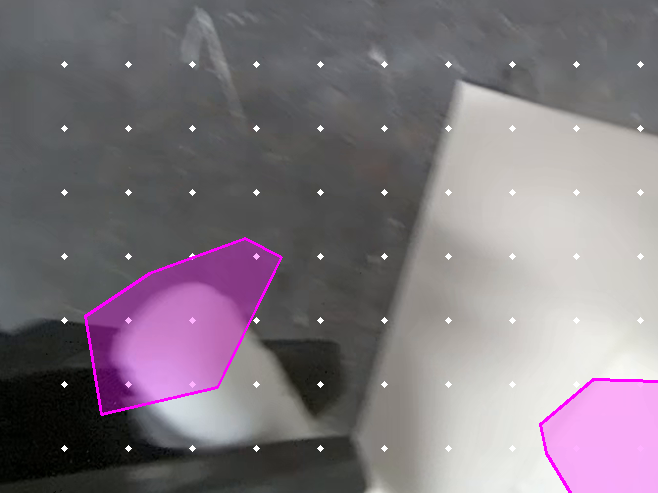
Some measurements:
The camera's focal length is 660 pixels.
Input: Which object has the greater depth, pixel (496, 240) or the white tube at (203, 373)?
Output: That's pixel (496, 240).
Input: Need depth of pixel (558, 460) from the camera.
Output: 17.7 cm, roughly.
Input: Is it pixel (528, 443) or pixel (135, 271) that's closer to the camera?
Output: Should be pixel (528, 443).
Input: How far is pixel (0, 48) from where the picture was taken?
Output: 47.0 cm.
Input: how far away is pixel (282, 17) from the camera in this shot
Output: It's roughly 27.1 cm from the lens.
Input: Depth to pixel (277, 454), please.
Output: About 15.0 cm.
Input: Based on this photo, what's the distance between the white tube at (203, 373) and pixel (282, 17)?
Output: Best guess: 17.0 cm.
